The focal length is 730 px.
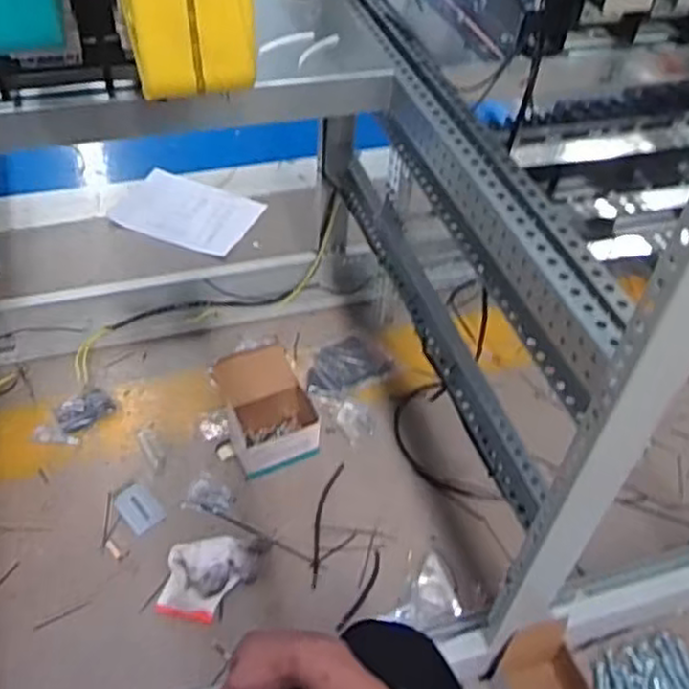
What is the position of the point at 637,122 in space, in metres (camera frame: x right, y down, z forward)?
(0.469, -0.356, 1.162)

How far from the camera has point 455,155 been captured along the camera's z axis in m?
0.761

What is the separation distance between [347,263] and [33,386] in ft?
2.106

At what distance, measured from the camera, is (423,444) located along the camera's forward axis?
1.266 m

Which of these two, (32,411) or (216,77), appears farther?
(32,411)

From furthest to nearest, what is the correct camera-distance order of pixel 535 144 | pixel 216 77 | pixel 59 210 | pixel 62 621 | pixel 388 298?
pixel 59 210
pixel 388 298
pixel 535 144
pixel 62 621
pixel 216 77

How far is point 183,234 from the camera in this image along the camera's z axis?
1.610 m

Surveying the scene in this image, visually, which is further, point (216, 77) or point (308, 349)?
point (308, 349)

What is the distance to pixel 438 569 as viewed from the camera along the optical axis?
107.6 centimetres

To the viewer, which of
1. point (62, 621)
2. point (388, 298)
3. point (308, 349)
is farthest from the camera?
point (308, 349)

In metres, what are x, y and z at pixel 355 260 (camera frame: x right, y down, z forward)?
(0.023, -0.172, 1.491)

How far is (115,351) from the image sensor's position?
1.333m

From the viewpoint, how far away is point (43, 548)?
1.075m

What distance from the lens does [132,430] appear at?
1214mm

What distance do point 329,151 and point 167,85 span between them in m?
0.908

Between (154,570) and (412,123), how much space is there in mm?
712

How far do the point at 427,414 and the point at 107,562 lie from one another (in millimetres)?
566

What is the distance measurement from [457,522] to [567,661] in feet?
0.869

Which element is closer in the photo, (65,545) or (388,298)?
(65,545)

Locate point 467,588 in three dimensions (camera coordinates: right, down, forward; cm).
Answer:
(18.1, 35.9, 106.7)

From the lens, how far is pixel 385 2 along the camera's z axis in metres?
1.008

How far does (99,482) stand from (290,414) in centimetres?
32.4

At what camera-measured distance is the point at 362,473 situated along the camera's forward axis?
3.921ft
